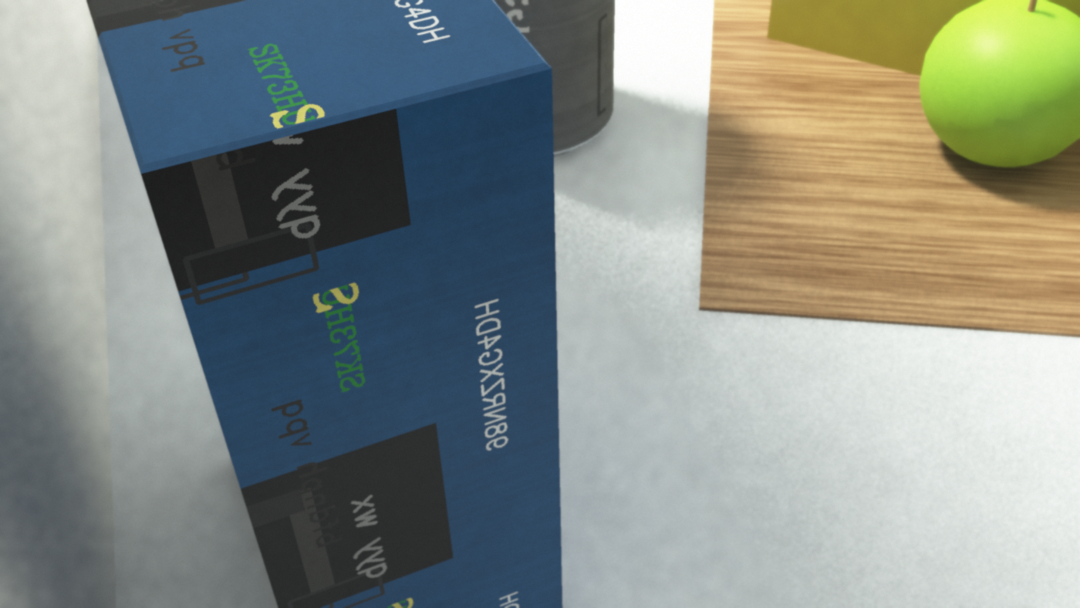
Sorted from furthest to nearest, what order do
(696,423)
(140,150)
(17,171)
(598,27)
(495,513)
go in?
(598,27)
(696,423)
(17,171)
(495,513)
(140,150)

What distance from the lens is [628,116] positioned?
0.453m

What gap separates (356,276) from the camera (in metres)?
0.183

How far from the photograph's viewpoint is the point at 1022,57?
1.258 ft

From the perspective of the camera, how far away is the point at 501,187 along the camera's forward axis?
184 mm

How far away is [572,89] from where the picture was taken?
414 millimetres

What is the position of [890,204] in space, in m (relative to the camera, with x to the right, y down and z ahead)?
(0.122, -0.035, 0.408)

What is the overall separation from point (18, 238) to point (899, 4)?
1.085 ft

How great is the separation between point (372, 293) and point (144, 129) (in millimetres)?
43

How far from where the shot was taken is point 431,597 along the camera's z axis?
0.247 metres

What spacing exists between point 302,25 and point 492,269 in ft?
0.161

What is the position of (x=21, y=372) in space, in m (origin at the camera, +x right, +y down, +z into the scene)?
(-0.113, 0.015, 0.254)

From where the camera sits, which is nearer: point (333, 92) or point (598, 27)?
point (333, 92)

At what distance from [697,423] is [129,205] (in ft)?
0.724

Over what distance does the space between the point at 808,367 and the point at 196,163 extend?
235mm

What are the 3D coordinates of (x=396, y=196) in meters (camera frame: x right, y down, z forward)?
(-0.022, -0.016, 0.177)

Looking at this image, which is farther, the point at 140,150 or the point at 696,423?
the point at 696,423

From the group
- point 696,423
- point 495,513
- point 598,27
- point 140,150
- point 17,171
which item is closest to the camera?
point 140,150

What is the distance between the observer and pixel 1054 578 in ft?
0.976

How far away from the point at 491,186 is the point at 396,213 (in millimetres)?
16

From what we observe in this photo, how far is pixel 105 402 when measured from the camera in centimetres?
34.4

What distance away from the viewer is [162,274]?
0.392m

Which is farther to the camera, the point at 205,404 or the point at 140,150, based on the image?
the point at 205,404
